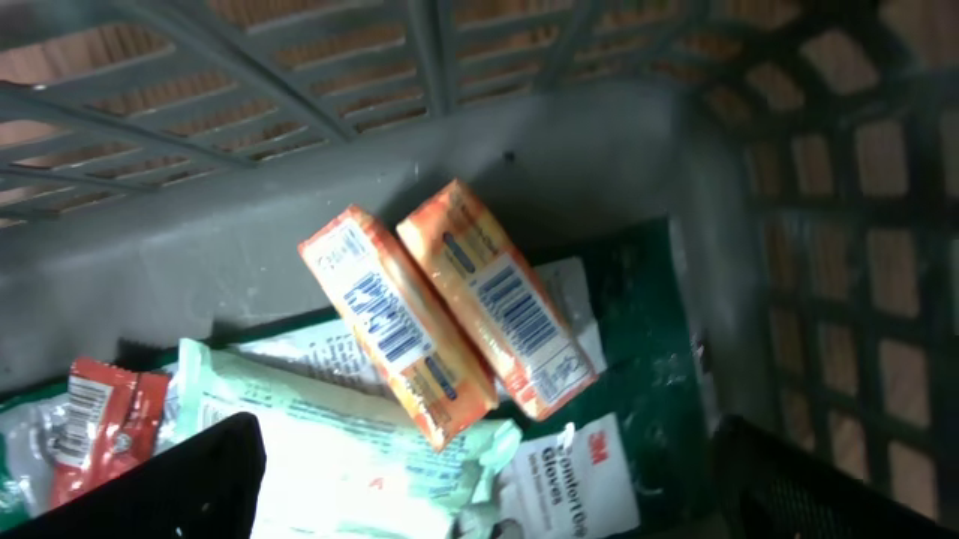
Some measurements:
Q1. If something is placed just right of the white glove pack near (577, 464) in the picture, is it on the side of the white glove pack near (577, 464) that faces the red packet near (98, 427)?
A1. no

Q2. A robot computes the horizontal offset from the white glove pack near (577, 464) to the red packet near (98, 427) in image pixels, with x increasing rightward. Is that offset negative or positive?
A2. negative

